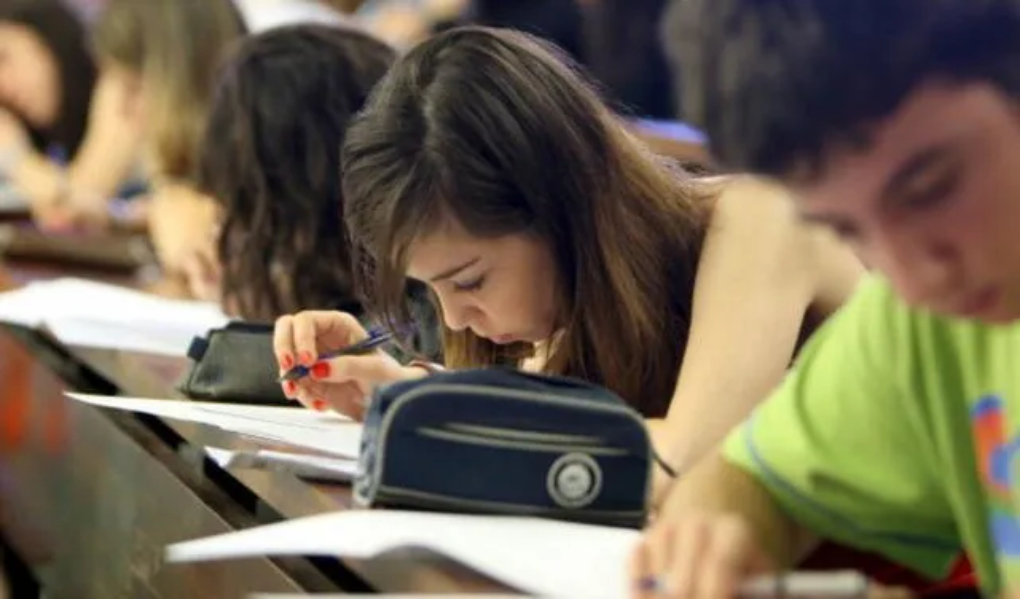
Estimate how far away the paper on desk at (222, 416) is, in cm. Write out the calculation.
Opposite edges: (64, 393), (359, 453)
True span ≈ 22.7 cm
Span in the image = √((359 − 64)² + (453 − 393)²) = 301 px
Focal length ≈ 4200 px
Distance = focal length × true span ÷ span in the image = 4200 × 22.7 ÷ 301 = 316.7 cm
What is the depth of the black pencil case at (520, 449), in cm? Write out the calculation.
Opposite edges: (362, 432), (651, 454)
True span ≈ 19.1 cm
Span in the image = √((651 − 362)² + (454 − 432)²) = 290 px
Distance = focal length × true span ÷ span in the image = 4200 × 19.1 ÷ 290 = 276.6 cm
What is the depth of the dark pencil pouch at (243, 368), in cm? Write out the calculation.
Opposite edges: (179, 386), (281, 386)
True span ≈ 8.2 cm
Span in the image = 281 − 179 = 102 px
Distance = focal length × true span ÷ span in the image = 4200 × 8.2 ÷ 102 = 337.6 cm
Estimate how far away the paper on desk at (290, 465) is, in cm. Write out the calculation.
Opposite edges: (206, 453), (357, 472)
True span ≈ 11.0 cm
Span in the image = √((357 − 206)² + (472 − 453)²) = 152 px
Distance = focal length × true span ÷ span in the image = 4200 × 11.0 ÷ 152 = 303.9 cm
